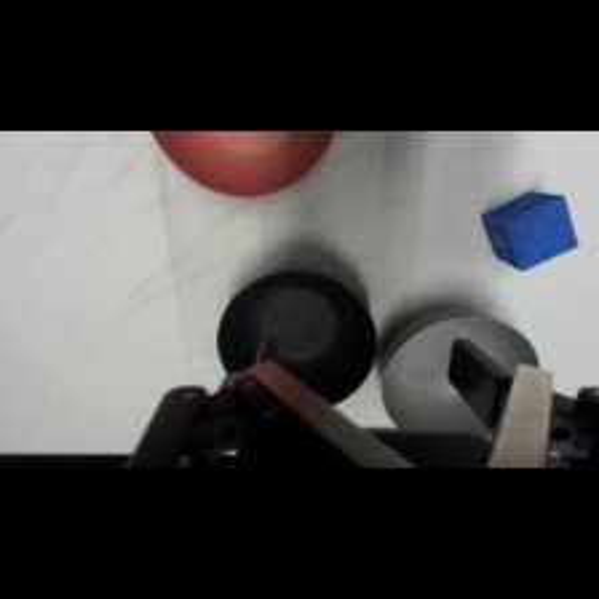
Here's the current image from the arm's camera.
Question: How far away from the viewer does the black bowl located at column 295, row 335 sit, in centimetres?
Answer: 41.0 cm

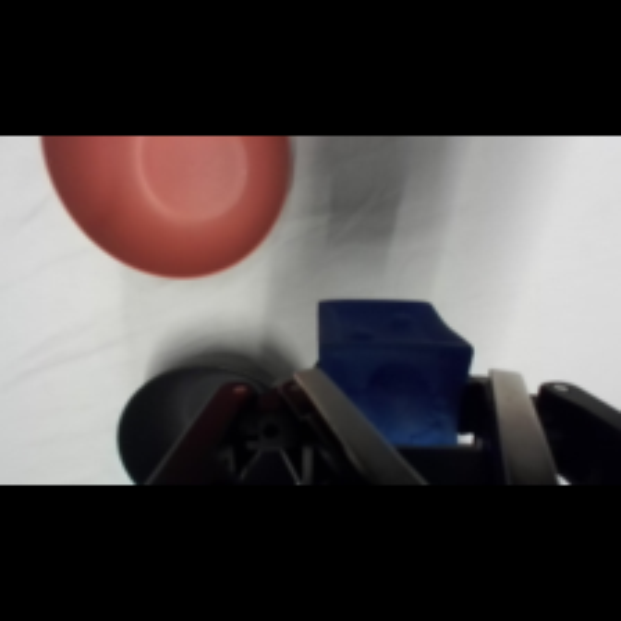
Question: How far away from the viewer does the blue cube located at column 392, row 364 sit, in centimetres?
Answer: 11.9 cm

